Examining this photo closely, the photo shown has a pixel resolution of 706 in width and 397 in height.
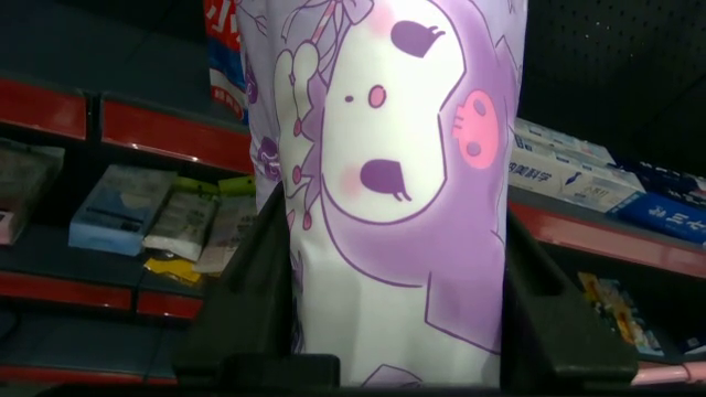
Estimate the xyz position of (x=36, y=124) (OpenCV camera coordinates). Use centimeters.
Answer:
(-29.9, -7.5, 36.2)

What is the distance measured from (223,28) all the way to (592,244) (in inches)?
21.41

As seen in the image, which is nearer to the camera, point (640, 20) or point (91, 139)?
point (91, 139)

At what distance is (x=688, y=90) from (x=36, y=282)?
130.7cm

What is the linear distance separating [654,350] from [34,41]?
137.6 centimetres

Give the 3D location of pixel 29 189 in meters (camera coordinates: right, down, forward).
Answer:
(-0.576, -0.021, 0.680)

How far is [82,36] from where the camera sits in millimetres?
413

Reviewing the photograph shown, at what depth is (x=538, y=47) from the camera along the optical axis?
708 mm

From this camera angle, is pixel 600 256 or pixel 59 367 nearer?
pixel 600 256

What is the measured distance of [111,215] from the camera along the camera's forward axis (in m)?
0.690

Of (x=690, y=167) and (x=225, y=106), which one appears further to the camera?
(x=690, y=167)

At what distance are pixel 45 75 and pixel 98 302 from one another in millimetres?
469

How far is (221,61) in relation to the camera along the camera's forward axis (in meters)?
0.362

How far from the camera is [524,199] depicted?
0.479 meters

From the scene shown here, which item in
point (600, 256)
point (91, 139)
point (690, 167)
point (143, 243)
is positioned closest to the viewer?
point (91, 139)

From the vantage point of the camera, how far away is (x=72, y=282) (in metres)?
0.654

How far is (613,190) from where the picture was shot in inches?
19.37

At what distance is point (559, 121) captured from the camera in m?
0.818

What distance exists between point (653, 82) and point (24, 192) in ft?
4.065

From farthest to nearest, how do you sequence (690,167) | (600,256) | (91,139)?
1. (690,167)
2. (600,256)
3. (91,139)

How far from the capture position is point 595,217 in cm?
50.8

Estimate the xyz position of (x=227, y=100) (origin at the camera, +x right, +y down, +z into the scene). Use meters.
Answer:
(-0.126, -0.107, 0.396)

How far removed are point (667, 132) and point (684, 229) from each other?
0.430 metres
